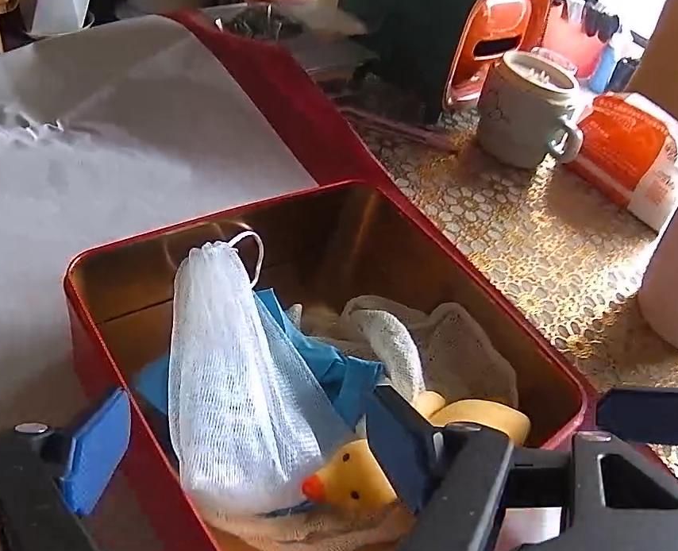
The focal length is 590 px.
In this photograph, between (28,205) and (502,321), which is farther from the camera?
(28,205)

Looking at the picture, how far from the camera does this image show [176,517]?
0.191 meters

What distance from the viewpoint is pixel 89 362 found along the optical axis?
238 millimetres

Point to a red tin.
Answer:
[129, 363]

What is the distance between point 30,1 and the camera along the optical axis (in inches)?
53.06

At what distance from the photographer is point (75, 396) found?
0.262 metres

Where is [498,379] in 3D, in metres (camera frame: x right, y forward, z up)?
(0.080, 0.283, -0.051)

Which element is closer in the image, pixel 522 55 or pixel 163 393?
pixel 163 393

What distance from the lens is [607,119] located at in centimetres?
51.5

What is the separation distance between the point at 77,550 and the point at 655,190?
553mm

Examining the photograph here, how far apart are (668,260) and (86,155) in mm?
424

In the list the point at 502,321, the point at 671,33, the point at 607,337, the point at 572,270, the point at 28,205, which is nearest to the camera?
the point at 502,321

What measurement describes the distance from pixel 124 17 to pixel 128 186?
5.010 ft

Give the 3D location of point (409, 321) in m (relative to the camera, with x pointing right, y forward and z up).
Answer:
(0.037, 0.312, -0.024)

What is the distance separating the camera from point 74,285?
0.766 feet

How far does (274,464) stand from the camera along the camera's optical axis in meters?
0.205

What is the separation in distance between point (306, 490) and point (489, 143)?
392 millimetres

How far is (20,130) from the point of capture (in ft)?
1.273
